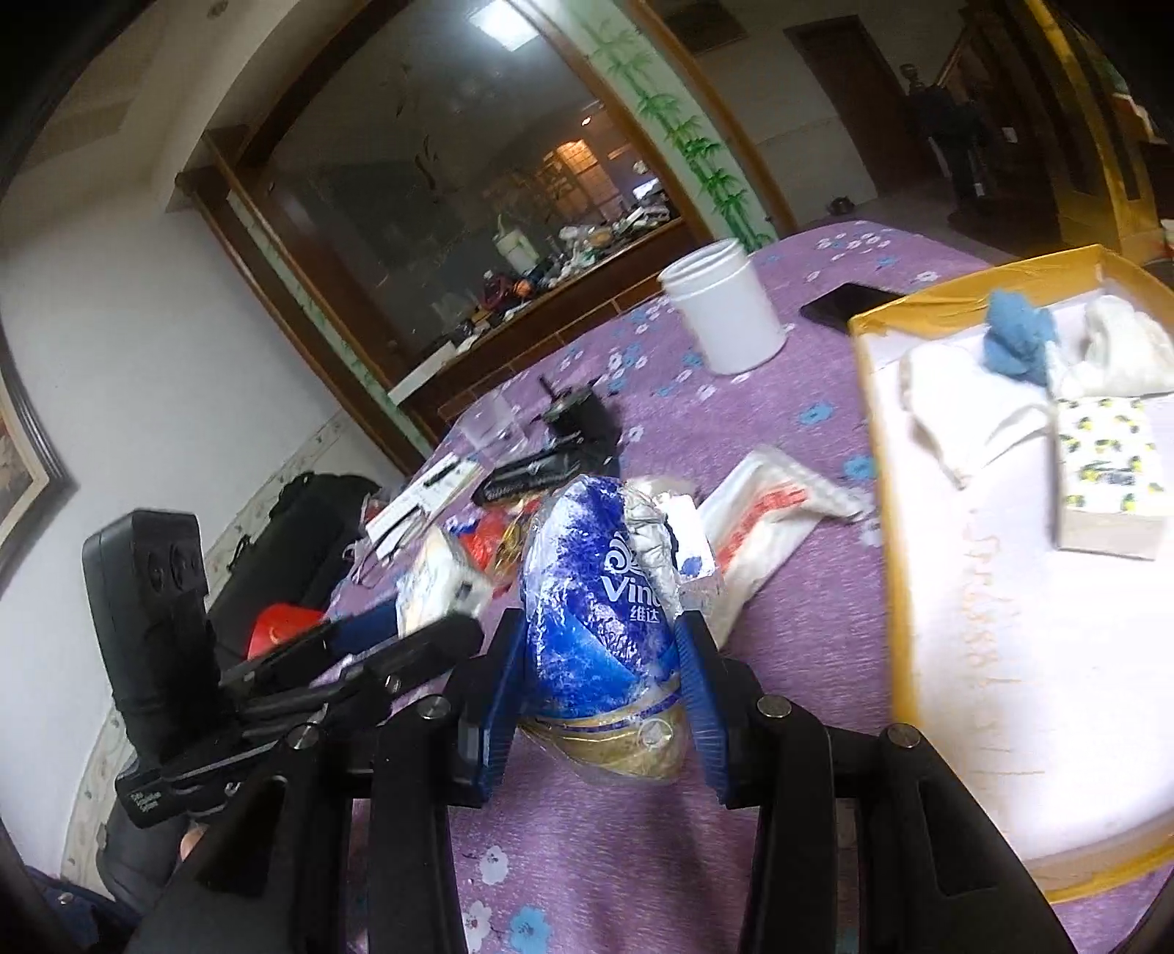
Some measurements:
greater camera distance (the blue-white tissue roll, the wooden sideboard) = The wooden sideboard
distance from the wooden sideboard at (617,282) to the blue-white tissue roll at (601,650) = 1309mm
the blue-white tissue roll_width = 34mm
